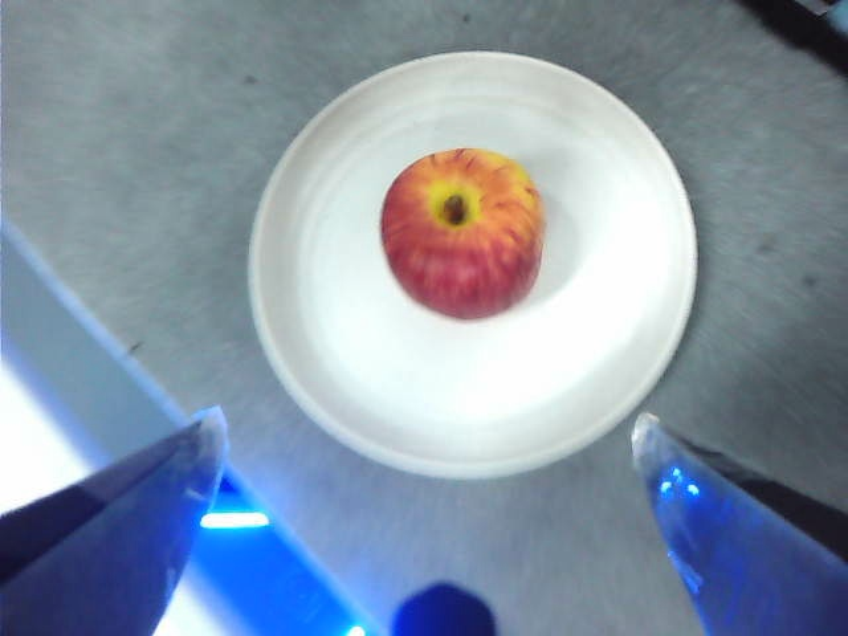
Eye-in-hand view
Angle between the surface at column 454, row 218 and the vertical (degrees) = 85
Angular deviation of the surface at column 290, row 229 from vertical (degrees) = 66
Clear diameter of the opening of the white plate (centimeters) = 19.0
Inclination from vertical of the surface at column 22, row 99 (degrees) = 90
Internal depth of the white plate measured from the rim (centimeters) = 1.9
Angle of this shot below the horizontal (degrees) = 77
